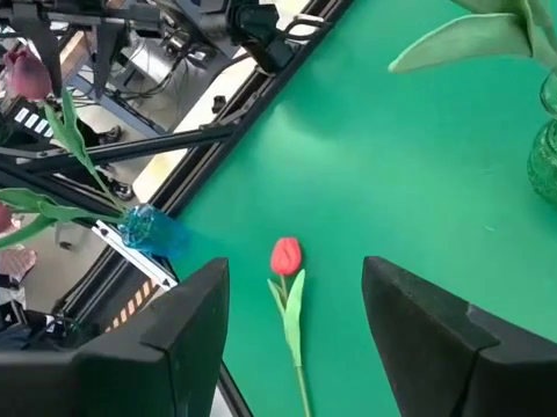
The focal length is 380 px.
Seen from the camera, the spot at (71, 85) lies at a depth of 155 centimeters.
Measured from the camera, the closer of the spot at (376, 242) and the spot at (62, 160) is the spot at (376, 242).
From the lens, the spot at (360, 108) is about 49 centimeters away.
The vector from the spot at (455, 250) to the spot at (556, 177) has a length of 11 centimeters.
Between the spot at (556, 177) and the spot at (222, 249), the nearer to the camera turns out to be the spot at (556, 177).
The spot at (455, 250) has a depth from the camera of 35 centimeters.
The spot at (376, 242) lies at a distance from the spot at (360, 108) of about 19 centimeters.
